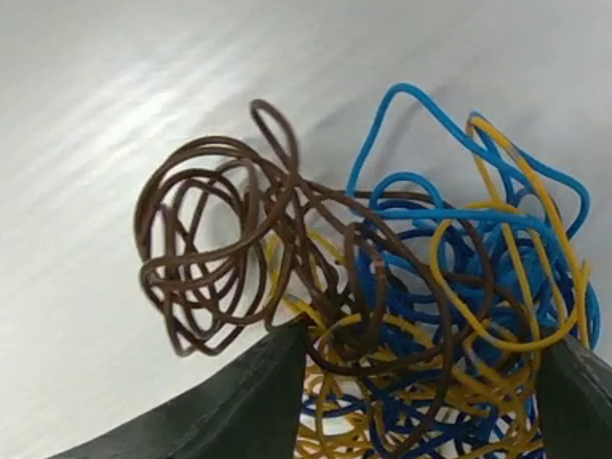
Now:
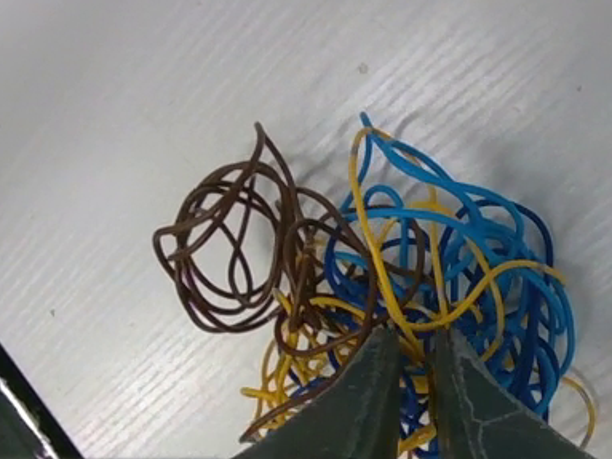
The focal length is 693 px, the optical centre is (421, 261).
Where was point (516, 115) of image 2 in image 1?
out of view
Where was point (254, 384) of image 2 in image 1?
hidden
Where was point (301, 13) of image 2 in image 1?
out of view
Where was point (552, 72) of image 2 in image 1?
out of view
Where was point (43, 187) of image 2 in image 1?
out of view
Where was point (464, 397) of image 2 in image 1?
on the gripper
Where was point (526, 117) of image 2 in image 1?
out of view
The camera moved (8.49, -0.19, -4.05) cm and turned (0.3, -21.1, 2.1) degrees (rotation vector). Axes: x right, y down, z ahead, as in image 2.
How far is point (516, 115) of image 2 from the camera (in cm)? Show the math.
Same point in image 1: out of view, so can't triangulate
Estimated depth ≈ 18.1 cm
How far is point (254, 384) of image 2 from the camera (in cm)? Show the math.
Same point in image 1: hidden, so can't triangulate
Estimated depth ≈ 22.9 cm
